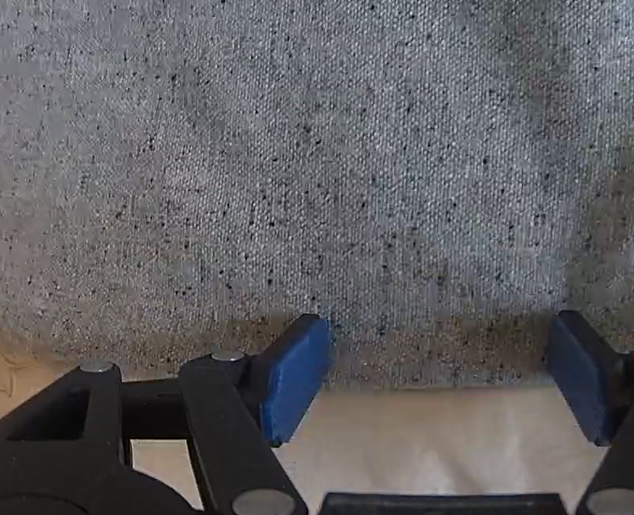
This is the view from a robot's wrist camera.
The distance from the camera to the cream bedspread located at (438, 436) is 12.8 cm.
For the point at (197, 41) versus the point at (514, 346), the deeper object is the point at (197, 41).
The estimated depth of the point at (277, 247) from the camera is 14.2 cm.
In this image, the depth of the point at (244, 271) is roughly 14.5 cm.
